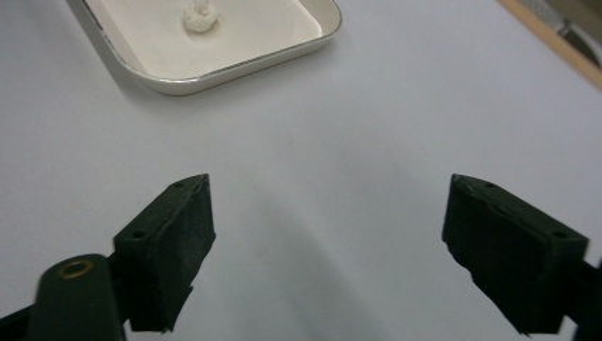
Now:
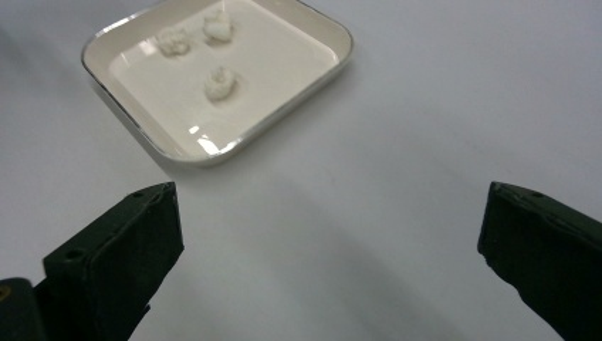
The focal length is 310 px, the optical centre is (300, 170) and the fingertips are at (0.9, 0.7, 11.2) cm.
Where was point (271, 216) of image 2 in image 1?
[222, 160]
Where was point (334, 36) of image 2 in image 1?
[324, 10]
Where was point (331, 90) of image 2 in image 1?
[309, 60]
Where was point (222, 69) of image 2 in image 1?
[207, 3]
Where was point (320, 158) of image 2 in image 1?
[283, 119]
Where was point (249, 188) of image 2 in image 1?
[205, 127]
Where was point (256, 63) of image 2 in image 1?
[242, 10]
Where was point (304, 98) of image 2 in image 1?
[282, 57]
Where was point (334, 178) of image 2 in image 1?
[292, 141]
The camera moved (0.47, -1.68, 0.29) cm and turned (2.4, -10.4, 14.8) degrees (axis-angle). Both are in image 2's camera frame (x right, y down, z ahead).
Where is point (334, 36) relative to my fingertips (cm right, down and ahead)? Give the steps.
In image 1: (324, 10)
Lens distortion: small
Corrected for the turn = (324, 10) rotated by (-2.4, 10.4, -14.8) degrees = (340, 15)
Disparity in y = 15 − 36 = -21 px
Pixels from centre = 15 − 170 = -155 px
Depth = (focal length × move down − pixels from centre × move ahead) / disparity = (310 × (-1.68) − (-155) × 0.29) / (-21) = (-520.8 − (-44.95)) / (-21) = -475.85 / (-21) = 22.7 cm
Right of the camera = (x − centre x) × depth / focal length = (334 − 300) × 22.7 / 310 = 2.5 cm
Down from the camera = (y − centre y) × depth / focal length = (36 − 170) × 22.7 / 310 = -9.8 cm
From the fingertips = (right, down, depth) − fingertips = (2.5, -9.8, 22.7) − (0.9, 0.7, 11.2) = (1.6, -10.5, 11.5) cm
Between the fingers? no
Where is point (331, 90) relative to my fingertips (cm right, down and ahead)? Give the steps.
In image 1: (309, 60)
Lens distortion: small
Corrected for the turn = (309, 60) rotated by (-2.4, 10.4, -14.8) degrees = (338, 67)
Disparity in y = 67 − 90 = -23 px
Pixels from centre = 67 − 170 = -103 px
Depth = (focal length × move down − pixels from centre × move ahead) / disparity = (310 × (-1.68) − (-103) × 0.29) / (-23) = (-520.8 − (-29.87)) / (-23) = -490.93 / (-23) = 21.3 cm
Right of the camera = (x − centre x) × depth / focal length = (331 − 300) × 21.3 / 310 = 2.1 cm
Down from the camera = (y − centre y) × depth / focal length = (90 − 170) × 21.3 / 310 = -5.5 cm
From the fingertips = (right, down, depth) − fingertips = (2.1, -5.5, 21.3) − (0.9, 0.7, 11.2) = (1.2, -6.2, 10.1) cm
Between the fingers? no
